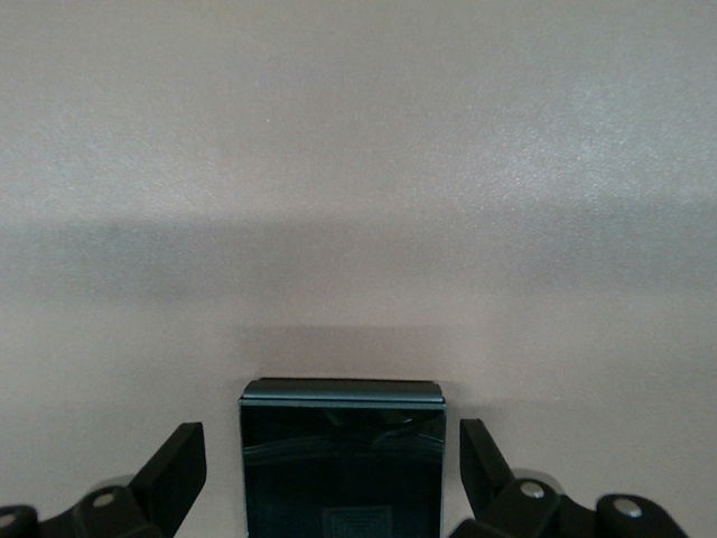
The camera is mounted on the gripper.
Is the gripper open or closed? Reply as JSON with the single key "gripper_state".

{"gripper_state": "open"}

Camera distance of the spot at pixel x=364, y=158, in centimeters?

15.0 cm

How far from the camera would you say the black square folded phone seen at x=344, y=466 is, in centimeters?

14.9 cm

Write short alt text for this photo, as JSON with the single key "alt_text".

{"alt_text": "A dark, glossy, rectangular device on a plain pale surface, between two black gripper fingers."}

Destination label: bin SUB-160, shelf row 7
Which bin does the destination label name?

Bin SUB-160

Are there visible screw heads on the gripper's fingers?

Yes, round metal screw heads can be seen on the fingers.

